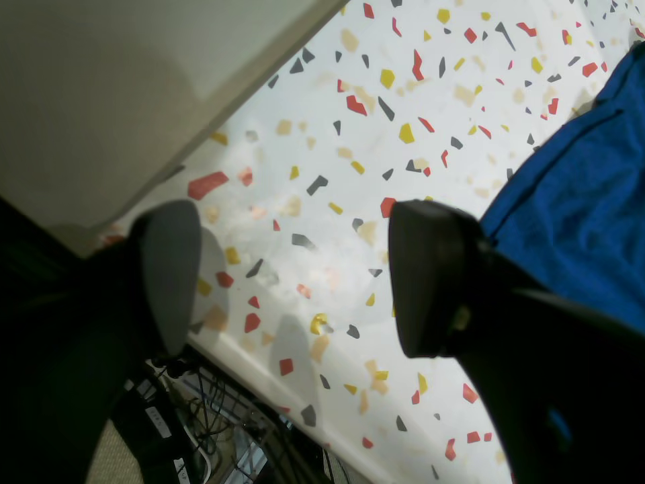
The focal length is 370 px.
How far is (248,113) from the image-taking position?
189 mm

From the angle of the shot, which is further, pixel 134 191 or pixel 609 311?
pixel 609 311

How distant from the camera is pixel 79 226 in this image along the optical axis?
0.539 feet

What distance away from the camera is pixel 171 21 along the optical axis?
190 mm

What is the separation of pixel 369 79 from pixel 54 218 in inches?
7.53

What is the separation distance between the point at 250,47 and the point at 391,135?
0.100 meters

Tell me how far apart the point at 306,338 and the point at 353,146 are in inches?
4.64

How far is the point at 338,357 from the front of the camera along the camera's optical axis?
0.683 feet

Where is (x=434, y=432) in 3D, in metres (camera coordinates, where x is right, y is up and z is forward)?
(0.069, -0.119, 0.230)

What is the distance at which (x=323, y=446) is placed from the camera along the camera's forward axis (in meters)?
0.182

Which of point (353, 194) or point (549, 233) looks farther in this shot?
point (549, 233)

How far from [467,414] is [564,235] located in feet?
0.503

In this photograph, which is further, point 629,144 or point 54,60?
point 629,144

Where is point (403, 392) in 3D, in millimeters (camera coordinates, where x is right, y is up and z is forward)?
(49, -92, 224)

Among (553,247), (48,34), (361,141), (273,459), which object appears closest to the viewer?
(48,34)

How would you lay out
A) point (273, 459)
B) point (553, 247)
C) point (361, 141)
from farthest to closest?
1. point (273, 459)
2. point (553, 247)
3. point (361, 141)

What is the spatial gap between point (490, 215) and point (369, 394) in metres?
0.149

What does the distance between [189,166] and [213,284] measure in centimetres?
5.9

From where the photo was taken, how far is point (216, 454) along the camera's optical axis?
83.2cm

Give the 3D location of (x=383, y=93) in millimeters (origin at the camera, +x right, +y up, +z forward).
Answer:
(38, 95, 237)

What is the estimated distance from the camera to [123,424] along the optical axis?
78.5 cm

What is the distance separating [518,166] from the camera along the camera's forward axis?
280 millimetres

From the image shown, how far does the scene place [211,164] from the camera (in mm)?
180
